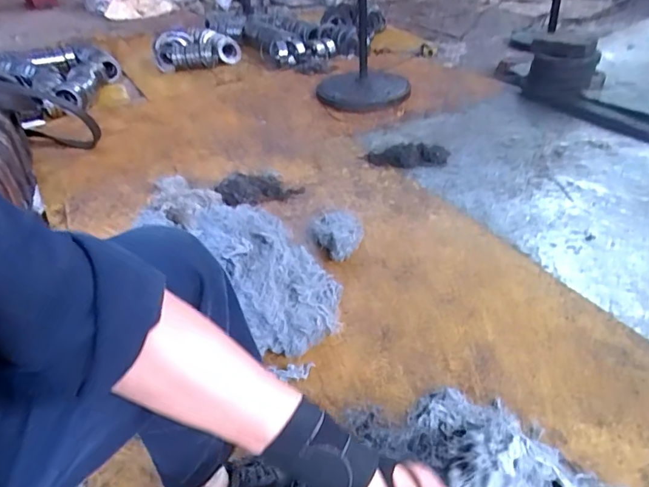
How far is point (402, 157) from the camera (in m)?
1.54
